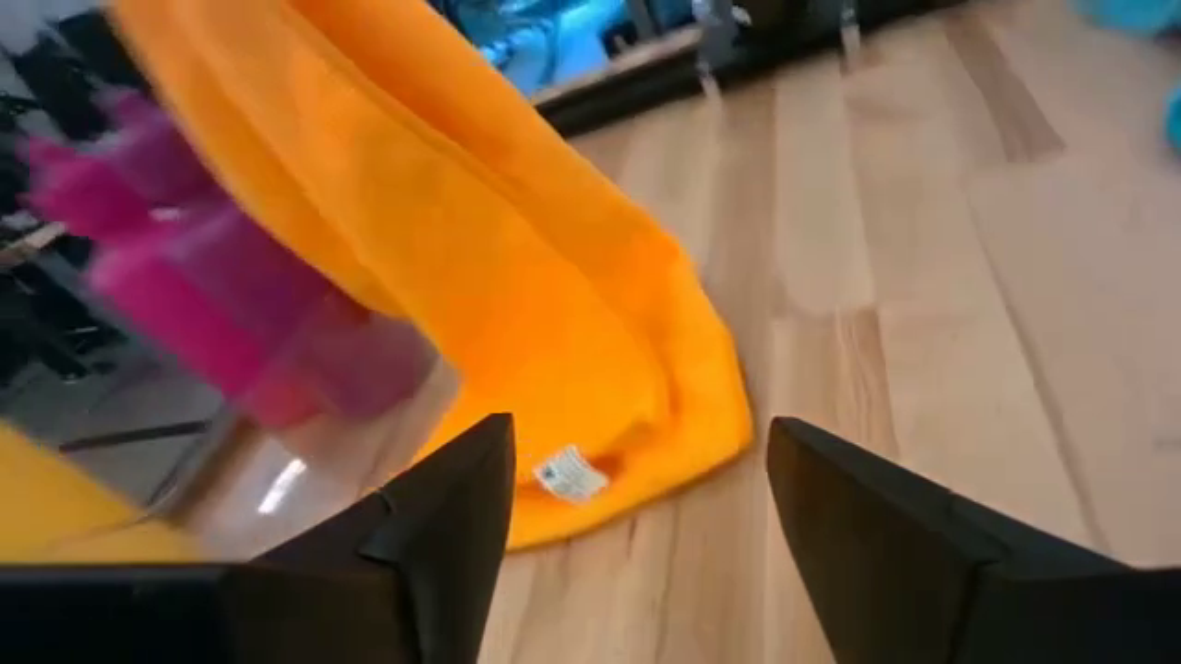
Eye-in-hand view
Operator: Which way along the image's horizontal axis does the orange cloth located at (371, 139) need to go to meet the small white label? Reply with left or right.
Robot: right
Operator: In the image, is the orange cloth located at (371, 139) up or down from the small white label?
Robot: up
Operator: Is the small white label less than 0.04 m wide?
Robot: Yes
